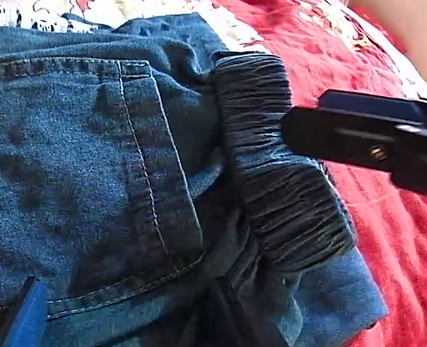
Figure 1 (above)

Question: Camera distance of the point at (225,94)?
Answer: Roughly 0.159 m from the viewpoint.

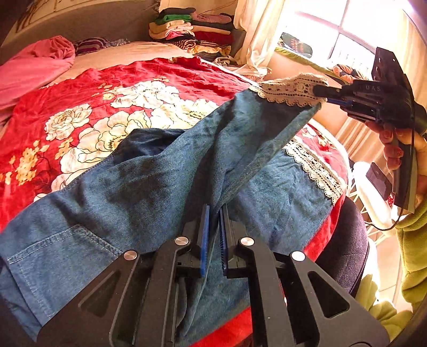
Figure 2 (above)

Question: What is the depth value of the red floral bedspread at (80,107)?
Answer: About 0.235 m.

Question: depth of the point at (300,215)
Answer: The point at (300,215) sits about 0.191 m away.

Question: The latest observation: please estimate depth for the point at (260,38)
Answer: It's roughly 1.203 m from the lens.

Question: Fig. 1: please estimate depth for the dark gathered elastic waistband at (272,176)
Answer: Close to 0.144 m.

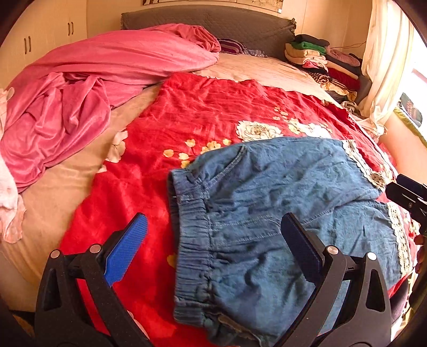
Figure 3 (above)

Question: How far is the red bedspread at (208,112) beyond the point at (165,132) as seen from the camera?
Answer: About 0.101 m further away.

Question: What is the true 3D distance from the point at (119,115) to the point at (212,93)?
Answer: I'd say 0.295 m.

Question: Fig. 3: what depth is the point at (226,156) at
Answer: 0.255 m from the camera.

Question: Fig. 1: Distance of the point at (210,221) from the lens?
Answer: Somewhere near 0.139 m.

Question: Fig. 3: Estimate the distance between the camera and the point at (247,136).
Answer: The depth is 0.322 m.

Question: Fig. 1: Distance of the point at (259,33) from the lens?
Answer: Its depth is about 0.353 m.

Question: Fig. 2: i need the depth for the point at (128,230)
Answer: It's roughly 0.119 m from the lens.

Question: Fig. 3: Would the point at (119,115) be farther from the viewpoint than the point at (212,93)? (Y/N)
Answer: N

